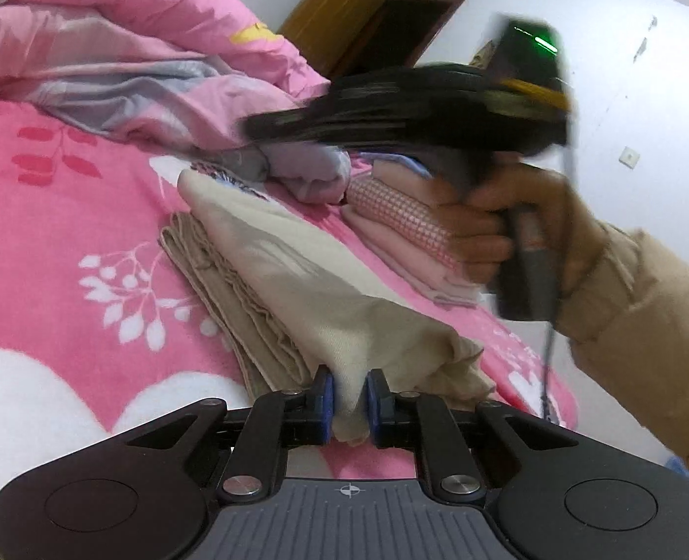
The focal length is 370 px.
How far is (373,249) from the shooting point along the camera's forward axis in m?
0.746

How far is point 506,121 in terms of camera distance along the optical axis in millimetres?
153

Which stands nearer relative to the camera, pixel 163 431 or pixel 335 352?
pixel 163 431

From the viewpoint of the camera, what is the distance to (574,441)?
0.221ft

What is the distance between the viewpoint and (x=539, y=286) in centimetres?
19.1

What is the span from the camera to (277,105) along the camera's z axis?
53.5cm

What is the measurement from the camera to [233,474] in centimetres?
6.1

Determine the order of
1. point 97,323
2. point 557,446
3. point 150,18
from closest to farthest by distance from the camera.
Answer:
point 557,446
point 97,323
point 150,18

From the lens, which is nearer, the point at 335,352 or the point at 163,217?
the point at 335,352

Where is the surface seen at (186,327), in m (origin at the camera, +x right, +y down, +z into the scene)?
(-0.087, 0.026, 0.189)

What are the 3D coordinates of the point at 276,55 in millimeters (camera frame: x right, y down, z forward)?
(-123, -403, 566)

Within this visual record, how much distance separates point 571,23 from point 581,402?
6.749 feet

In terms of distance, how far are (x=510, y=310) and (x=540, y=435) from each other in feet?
0.457

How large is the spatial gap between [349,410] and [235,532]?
101 millimetres

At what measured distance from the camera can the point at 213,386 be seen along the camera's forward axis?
16.3cm

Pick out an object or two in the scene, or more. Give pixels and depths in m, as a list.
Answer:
- rumpled pink-and-grey quilt (119, 66): 0.352 m
- pink flowered bed (54, 224): 0.183 m
- beige garment (301, 283): 0.206 m

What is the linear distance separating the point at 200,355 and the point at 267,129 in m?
0.119

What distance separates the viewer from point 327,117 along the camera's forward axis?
6.14 inches
